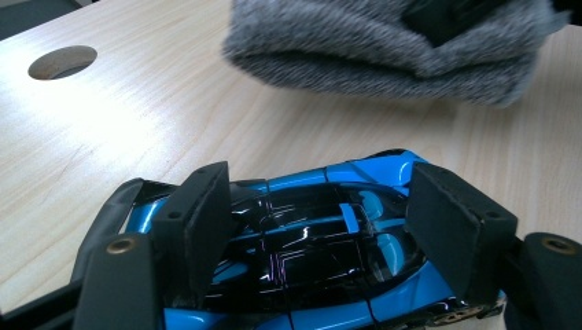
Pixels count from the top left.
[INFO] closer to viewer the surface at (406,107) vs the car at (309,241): The car at (309,241)
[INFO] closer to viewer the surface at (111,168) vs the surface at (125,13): The surface at (111,168)
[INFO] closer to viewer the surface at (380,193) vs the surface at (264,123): The surface at (380,193)
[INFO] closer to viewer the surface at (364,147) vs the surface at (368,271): The surface at (368,271)
